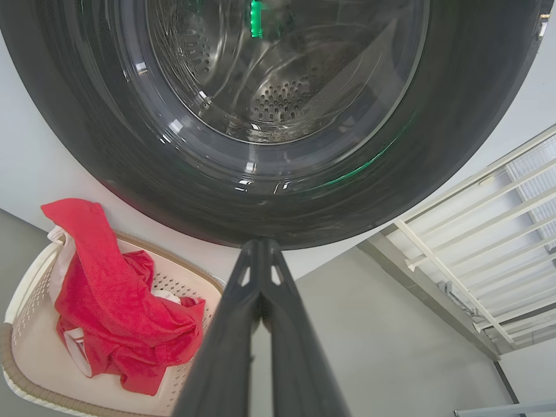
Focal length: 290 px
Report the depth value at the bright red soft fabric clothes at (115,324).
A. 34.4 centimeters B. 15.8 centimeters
A
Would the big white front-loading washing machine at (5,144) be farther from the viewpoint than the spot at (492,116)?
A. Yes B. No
A
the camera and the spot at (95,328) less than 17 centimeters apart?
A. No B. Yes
A
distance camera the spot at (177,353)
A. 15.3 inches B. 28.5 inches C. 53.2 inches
A
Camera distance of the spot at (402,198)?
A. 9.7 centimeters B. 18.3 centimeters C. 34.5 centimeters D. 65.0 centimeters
C
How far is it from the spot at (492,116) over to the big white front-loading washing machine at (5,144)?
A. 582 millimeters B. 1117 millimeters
A
